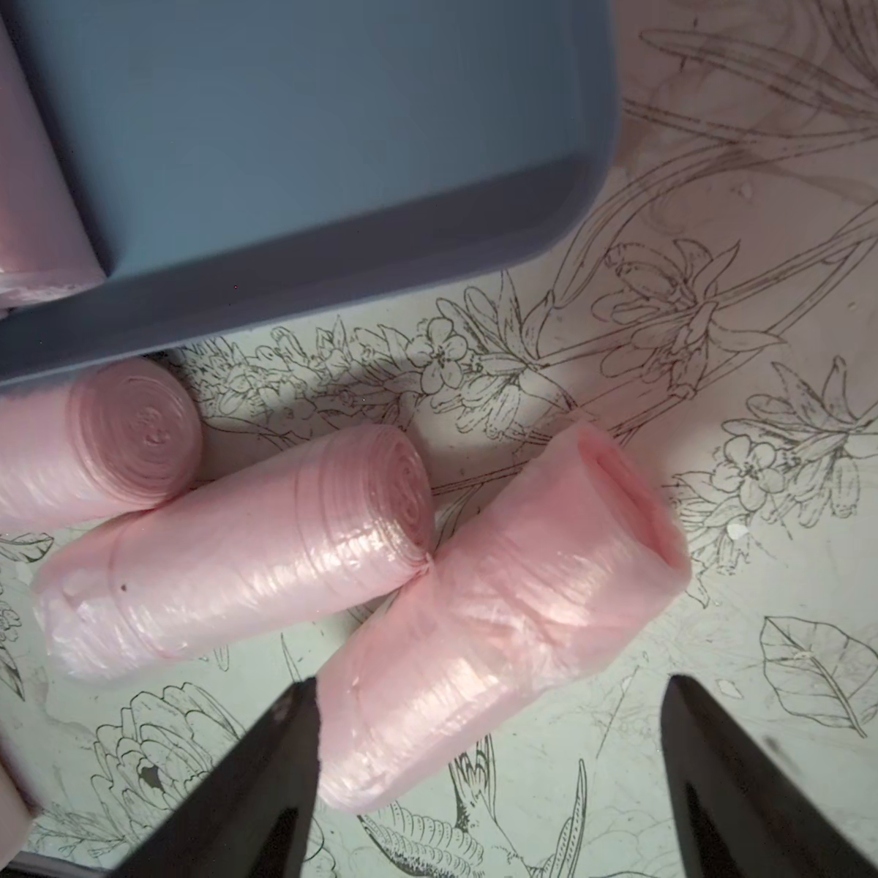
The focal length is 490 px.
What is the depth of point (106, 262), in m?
0.178
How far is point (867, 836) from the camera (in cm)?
17.3
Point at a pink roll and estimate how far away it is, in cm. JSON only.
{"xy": [549, 580], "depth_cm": 12.2}
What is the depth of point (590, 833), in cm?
20.0
